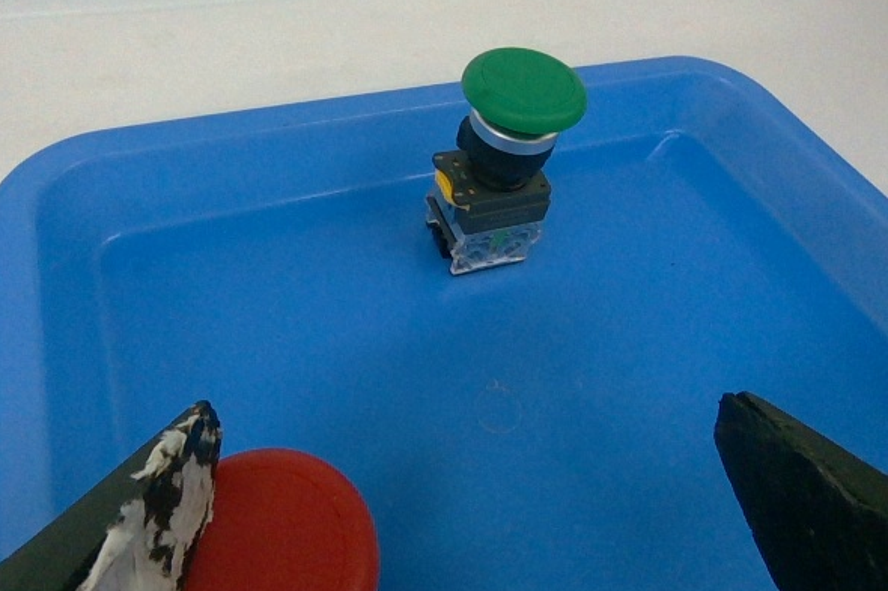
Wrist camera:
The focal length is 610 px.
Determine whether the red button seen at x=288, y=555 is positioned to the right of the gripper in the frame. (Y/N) N
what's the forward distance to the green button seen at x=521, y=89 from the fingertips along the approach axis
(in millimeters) 107 millimeters
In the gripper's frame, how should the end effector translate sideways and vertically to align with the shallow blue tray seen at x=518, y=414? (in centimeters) Right: 2.5 centimeters, down: 6.7 centimeters
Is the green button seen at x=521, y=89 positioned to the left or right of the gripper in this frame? Right
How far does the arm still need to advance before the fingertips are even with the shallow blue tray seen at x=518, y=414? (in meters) 0.074 meters
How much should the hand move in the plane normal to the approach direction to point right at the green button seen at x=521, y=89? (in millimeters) Right: 23 millimeters, up: 30 millimeters
